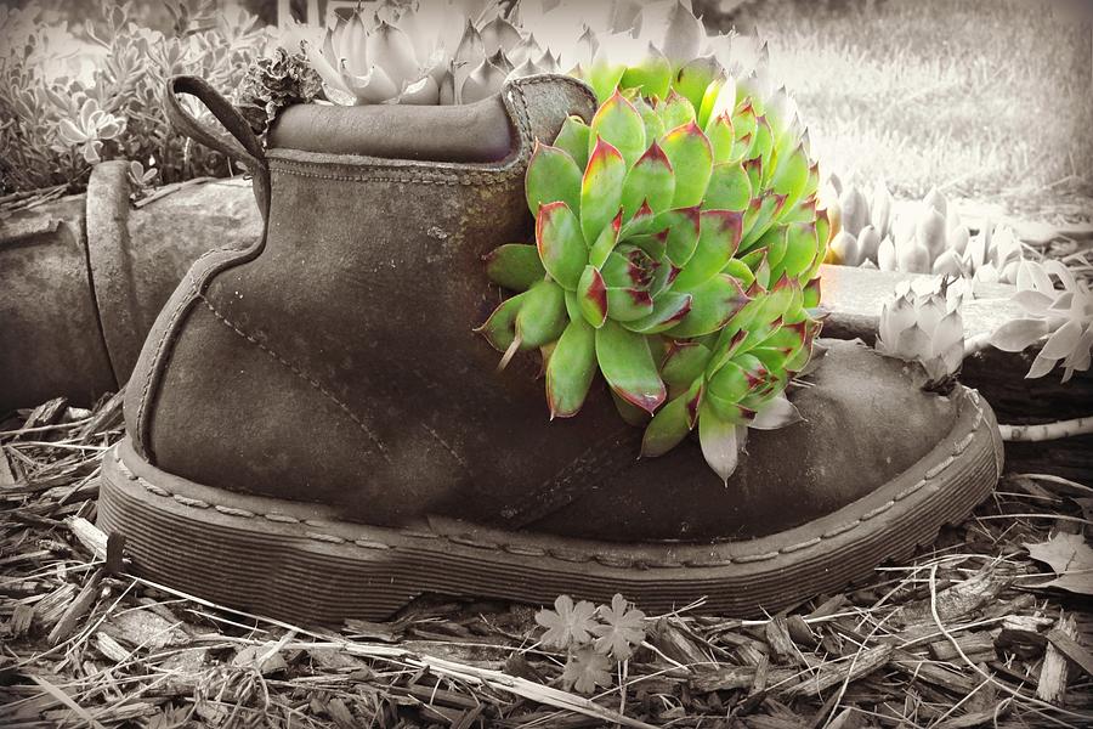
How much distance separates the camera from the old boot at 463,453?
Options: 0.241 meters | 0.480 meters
0.480 meters
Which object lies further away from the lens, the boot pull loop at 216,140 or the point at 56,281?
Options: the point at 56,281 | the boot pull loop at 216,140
the point at 56,281
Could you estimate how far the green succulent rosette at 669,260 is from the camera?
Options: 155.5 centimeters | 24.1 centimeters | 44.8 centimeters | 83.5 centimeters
44.8 centimeters
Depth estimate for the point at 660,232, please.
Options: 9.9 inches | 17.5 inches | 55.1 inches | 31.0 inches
17.5 inches
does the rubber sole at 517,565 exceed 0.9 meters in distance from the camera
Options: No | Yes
No
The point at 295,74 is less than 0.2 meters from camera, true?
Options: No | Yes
No
